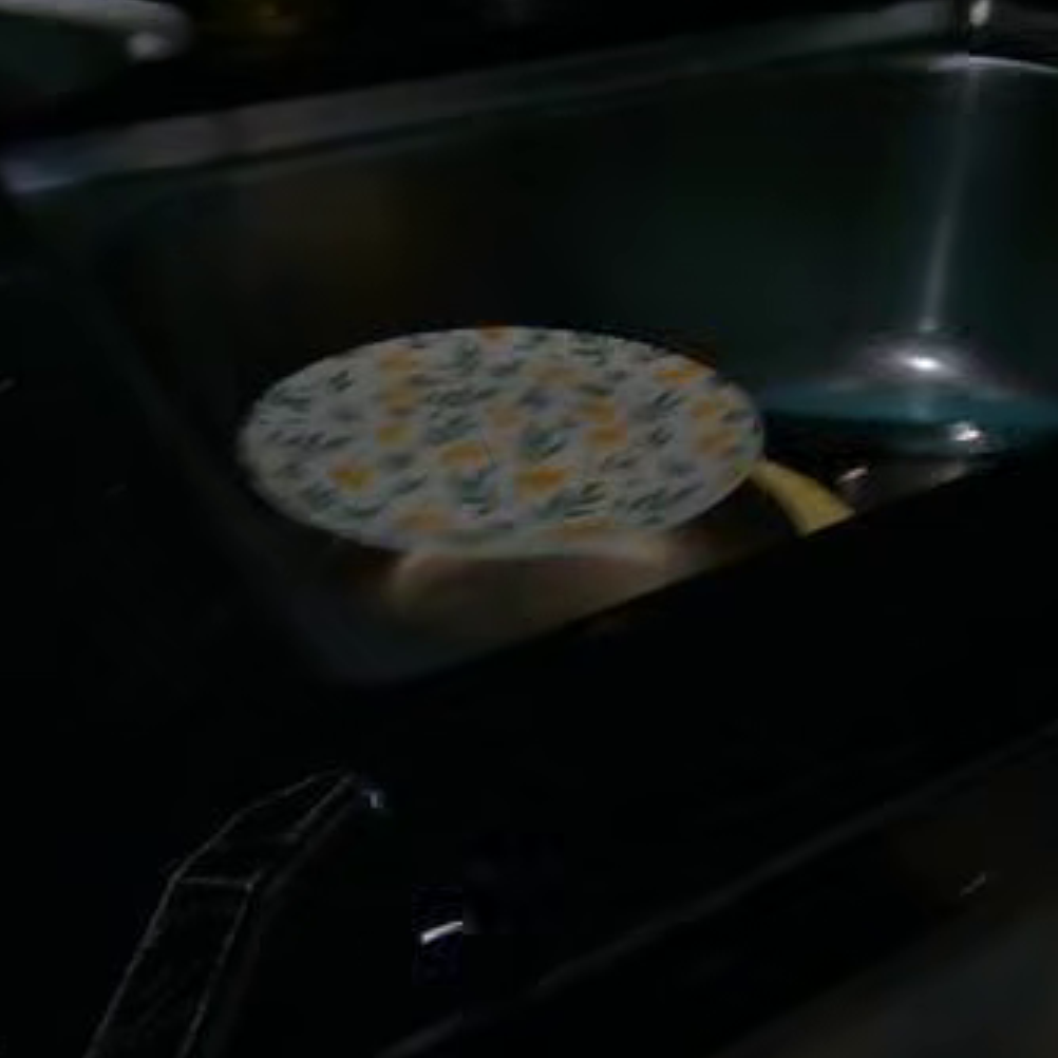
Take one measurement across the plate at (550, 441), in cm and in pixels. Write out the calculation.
Physical size ≈ 19.2 cm
Edge pixels: (239, 441), (761, 441)
Size in pixels = 761 - 239 = 522 px
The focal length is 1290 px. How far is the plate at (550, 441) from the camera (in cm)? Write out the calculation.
Depth = focal length * physical size / size in pixels = 1290 * 19.2 / 522 = 47.4 cm
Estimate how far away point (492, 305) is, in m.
0.612
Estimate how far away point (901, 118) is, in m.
0.688
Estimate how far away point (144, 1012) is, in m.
0.075
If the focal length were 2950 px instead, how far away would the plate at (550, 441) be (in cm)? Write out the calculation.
Depth = focal length * physical size / size in pixels = 2950 * 19.2 / 522 = 108.5 cm
